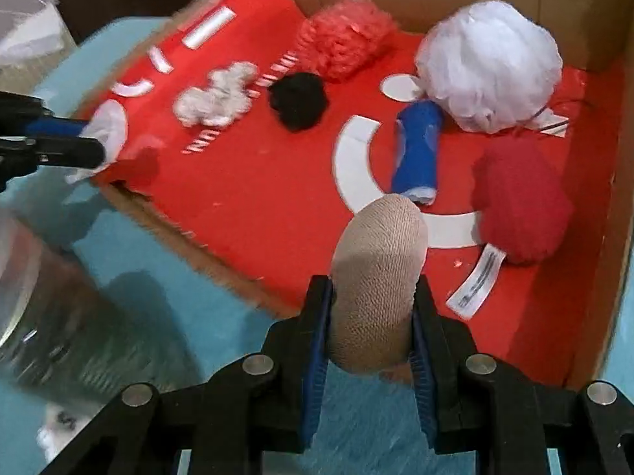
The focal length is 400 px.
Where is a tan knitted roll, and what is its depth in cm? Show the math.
Location: (381, 250)
Endpoints: (331, 276), (414, 290)
Size in the image = √((414 - 331)² + (290 - 276)²) = 84 px
True size ≈ 2.3 cm
Depth = focal length × true size / size in the image = 400 × 2.3 / 84 = 11.0 cm
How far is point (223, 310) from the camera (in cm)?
19.8
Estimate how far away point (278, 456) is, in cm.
14.5
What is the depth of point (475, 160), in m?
0.232
